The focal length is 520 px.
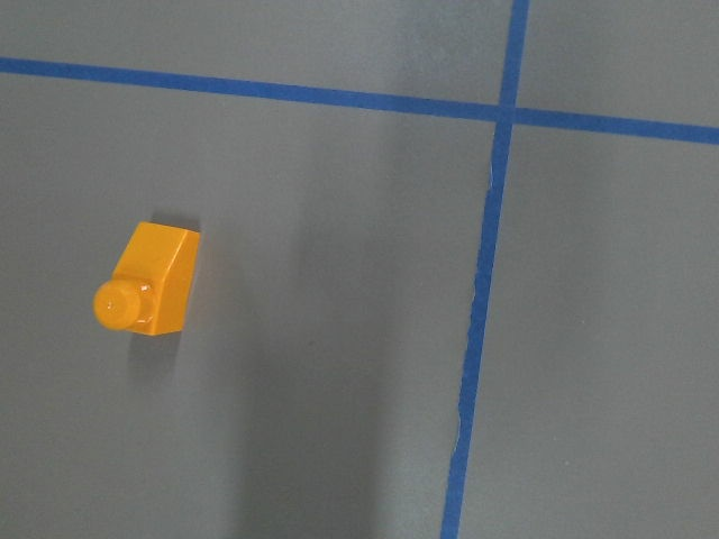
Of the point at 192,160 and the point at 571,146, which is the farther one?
the point at 192,160

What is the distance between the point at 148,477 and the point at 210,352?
0.289ft

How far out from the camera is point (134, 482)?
12.82 inches

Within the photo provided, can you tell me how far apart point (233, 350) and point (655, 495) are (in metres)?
0.262

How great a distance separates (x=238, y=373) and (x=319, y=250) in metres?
0.091

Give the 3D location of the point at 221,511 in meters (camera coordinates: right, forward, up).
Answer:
(-0.086, 0.320, -0.150)

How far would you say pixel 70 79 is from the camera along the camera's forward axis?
1.113 ft

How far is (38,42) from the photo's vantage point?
0.342 meters

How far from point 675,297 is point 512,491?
0.483ft

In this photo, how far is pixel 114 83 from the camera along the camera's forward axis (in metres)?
0.336

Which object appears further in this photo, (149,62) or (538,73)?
(149,62)

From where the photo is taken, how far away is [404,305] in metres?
0.314

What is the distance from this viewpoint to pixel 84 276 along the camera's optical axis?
1.094 feet

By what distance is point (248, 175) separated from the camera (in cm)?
32.6

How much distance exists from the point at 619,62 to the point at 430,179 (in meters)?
0.130

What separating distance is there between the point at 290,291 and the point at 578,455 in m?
0.195

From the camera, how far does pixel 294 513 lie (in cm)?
31.6

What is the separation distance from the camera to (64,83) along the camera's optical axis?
340 mm

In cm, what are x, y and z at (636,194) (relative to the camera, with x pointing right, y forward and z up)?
(16.1, 30.4, 4.3)

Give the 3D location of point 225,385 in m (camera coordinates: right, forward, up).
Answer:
(-0.084, 0.323, -0.073)

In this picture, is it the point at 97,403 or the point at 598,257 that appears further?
the point at 97,403
